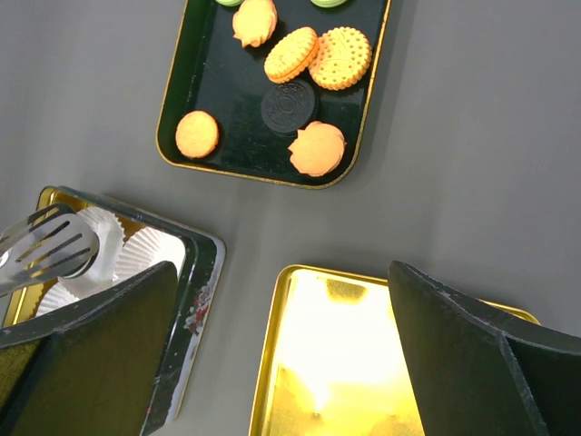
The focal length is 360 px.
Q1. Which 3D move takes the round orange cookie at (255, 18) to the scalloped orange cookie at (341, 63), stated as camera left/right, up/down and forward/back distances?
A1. Right 2.6 inches, then down 1.9 inches, then back 0.9 inches

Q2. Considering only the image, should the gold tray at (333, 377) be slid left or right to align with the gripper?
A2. Left

